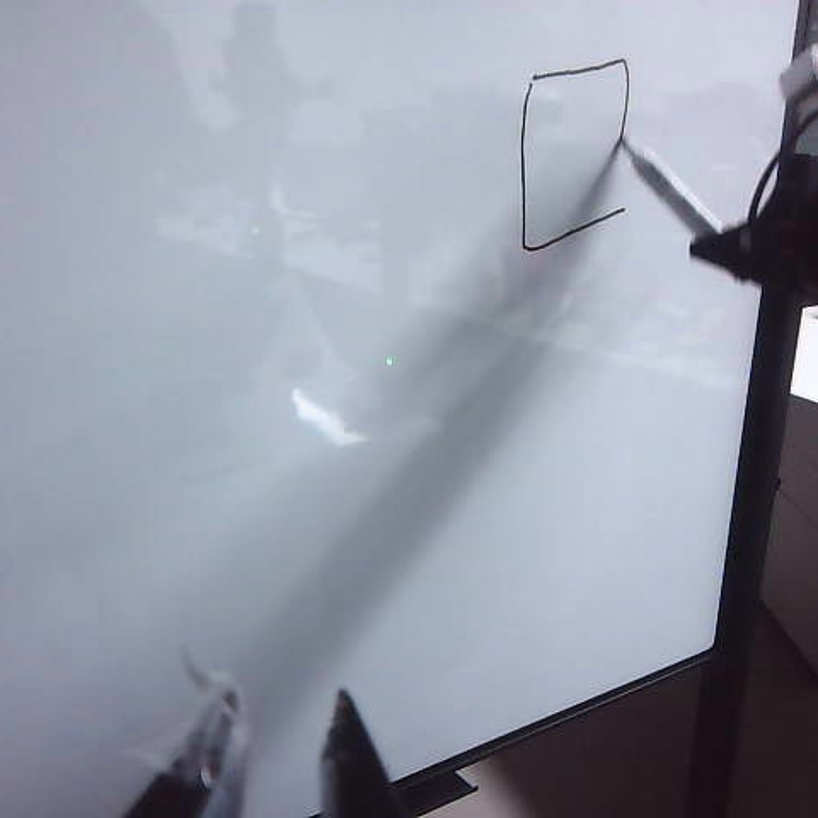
lateral offset of the whiteboard at column 195, row 357 from the gripper fingers? Measure in centimetres. A rough figure will do.
Answer:
9 cm left.
tcp to the whiteboard at column 195, row 357 along the approach axis, how far
Measure in centimetres. A rough figure will do.
Answer:
34 cm.
